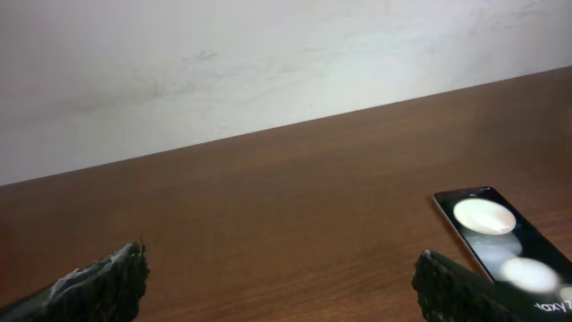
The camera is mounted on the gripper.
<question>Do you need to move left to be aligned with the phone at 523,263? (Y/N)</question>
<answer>N.</answer>
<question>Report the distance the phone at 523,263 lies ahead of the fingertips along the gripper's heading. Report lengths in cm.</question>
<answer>12.1 cm.</answer>
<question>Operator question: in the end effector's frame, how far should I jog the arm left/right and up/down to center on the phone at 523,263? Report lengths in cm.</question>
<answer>Right by 21.3 cm and down by 12.4 cm.</answer>
